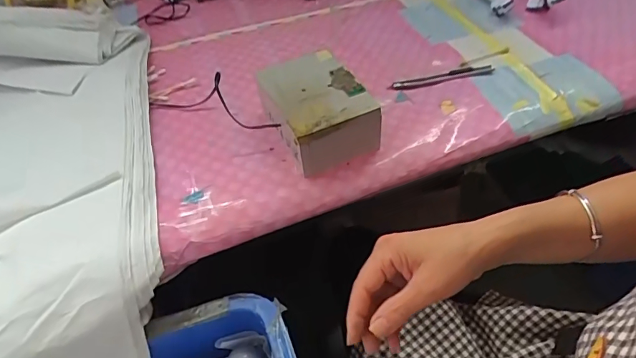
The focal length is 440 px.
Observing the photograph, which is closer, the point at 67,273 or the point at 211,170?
the point at 67,273

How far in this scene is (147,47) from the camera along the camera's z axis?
614 mm

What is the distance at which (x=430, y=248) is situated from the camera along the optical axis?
349 millimetres

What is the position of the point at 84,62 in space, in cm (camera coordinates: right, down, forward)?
(-30.5, -15.2, 58.0)

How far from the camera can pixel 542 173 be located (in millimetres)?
1025

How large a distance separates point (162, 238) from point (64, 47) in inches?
12.96

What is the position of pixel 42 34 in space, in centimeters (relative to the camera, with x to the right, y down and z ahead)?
(-35.5, -18.6, 57.3)

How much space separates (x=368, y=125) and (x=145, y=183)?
0.233 meters

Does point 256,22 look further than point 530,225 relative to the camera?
Yes

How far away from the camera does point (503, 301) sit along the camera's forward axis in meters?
0.576

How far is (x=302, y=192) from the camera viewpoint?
445mm

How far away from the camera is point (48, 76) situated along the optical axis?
575 mm

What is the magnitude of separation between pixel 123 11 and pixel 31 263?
0.453 m

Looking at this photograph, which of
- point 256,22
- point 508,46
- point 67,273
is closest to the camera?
point 67,273

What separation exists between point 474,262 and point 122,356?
318 millimetres

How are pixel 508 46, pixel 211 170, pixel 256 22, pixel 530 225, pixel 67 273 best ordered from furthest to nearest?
pixel 256 22
pixel 508 46
pixel 211 170
pixel 67 273
pixel 530 225

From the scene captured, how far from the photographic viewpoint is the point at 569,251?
1.211ft

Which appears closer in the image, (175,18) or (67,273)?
(67,273)

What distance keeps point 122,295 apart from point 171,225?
7.5cm

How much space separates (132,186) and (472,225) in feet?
1.070

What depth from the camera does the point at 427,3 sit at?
27.06 inches

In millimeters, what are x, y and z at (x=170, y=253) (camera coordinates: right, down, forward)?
(-137, 69, 411)

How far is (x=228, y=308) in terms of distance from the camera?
426 mm
